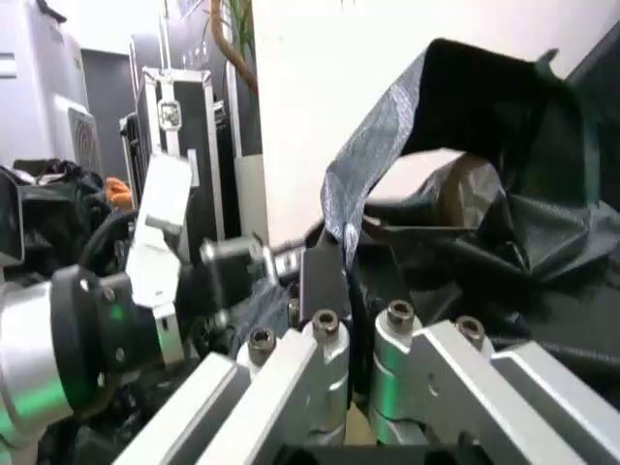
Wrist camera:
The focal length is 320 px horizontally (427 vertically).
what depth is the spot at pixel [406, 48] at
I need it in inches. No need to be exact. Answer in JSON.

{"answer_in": 21}

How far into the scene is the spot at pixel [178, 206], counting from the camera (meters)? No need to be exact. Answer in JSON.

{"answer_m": 0.21}

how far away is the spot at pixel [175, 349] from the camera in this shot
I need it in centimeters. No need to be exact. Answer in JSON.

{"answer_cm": 20}

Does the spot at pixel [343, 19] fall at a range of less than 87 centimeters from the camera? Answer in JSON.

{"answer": true}

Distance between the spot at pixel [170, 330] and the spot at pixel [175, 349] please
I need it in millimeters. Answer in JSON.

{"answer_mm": 11}

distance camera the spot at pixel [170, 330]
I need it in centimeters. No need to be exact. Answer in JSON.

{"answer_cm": 19}

